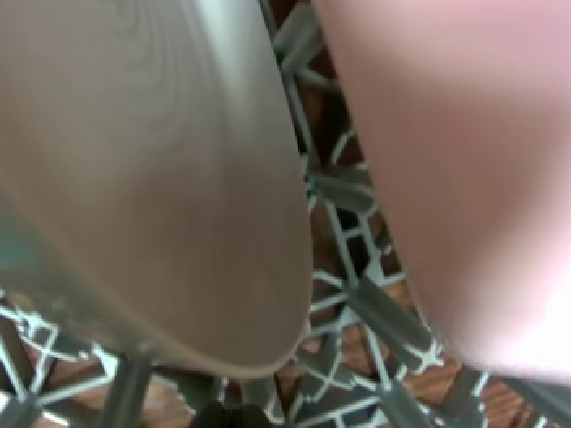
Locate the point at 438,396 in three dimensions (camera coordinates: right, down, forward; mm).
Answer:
(73, 88, 258)

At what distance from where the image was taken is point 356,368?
24.5cm

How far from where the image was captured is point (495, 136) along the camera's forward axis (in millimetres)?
106

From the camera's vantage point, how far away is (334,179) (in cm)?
22.1

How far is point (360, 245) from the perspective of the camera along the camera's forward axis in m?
0.233

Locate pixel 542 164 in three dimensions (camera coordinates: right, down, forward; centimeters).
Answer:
(4.9, -0.9, 10.8)

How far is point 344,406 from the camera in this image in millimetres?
245

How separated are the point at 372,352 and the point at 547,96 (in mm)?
162

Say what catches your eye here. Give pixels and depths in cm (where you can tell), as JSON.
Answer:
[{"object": "pale grey-blue plate", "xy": [73, 127]}, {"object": "white plate", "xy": [493, 159], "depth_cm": 10.6}]

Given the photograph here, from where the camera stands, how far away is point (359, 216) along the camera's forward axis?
23.0 centimetres

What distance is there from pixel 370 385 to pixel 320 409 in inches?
1.01

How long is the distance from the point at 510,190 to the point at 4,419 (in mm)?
214

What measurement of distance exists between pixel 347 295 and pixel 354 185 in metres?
0.050

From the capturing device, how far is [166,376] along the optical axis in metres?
0.232

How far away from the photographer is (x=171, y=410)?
0.238 metres
